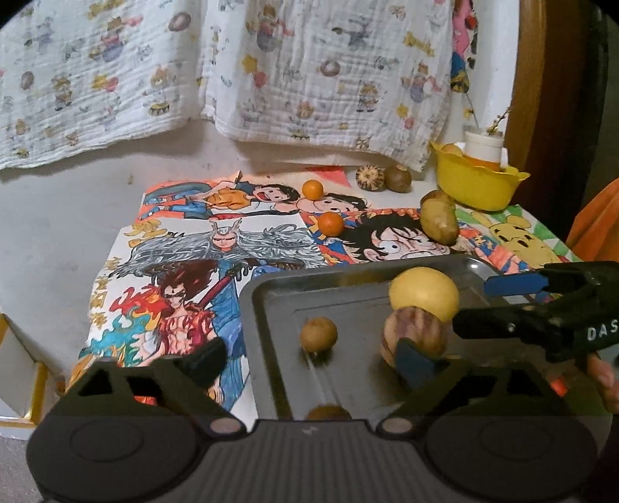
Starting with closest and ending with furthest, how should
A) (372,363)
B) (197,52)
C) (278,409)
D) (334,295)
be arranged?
(278,409), (372,363), (334,295), (197,52)

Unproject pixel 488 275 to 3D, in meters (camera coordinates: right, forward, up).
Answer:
(0.222, 0.312, -0.027)

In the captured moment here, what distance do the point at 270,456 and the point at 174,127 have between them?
1.554ft

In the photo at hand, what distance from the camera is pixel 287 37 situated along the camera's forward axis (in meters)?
0.376

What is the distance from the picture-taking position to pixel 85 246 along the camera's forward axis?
18.69 inches

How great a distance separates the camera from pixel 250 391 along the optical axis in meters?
0.184

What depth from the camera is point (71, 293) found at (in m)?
0.509

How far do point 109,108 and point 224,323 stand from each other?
0.419 meters

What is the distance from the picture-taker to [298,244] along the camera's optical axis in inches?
13.84

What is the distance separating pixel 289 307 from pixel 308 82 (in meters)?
0.378

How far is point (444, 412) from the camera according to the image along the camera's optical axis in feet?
0.207

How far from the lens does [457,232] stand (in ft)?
1.184

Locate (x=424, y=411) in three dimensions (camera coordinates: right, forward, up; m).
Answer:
(0.029, 0.061, -0.040)

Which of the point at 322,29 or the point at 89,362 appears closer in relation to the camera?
the point at 89,362

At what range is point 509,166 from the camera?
0.528m

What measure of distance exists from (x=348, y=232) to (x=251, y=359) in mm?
241

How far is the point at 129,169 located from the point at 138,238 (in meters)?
0.218

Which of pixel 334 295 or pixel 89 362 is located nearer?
pixel 89 362

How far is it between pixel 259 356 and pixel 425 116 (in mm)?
541

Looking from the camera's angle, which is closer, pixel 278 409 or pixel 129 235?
pixel 278 409

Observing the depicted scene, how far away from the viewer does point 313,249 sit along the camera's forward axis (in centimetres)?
34.4

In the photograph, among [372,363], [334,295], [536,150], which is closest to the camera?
[372,363]

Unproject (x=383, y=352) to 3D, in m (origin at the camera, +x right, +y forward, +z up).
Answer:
(0.053, 0.195, -0.072)
